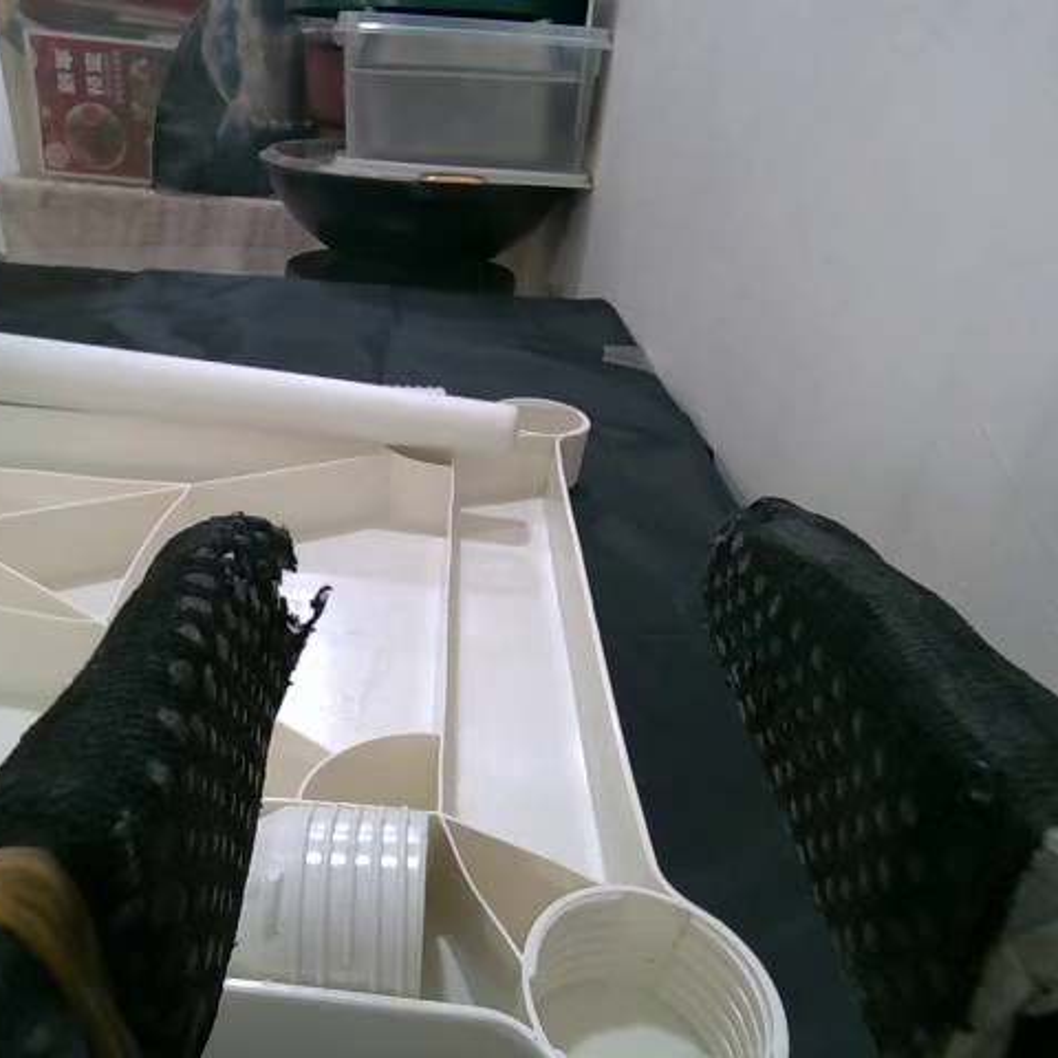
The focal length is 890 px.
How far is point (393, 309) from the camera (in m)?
0.742
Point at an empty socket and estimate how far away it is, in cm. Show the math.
Pixel: (646, 1003)
Edge pixels: (523, 972), (763, 972)
Apparent span = 763 − 523 = 240 px
Actual span ≈ 5.1 cm
Depth = focal length × actual span / apparent span = 890 × 5.1 / 240 = 18.9 cm
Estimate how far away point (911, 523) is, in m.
0.322
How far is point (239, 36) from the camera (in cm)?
117.1
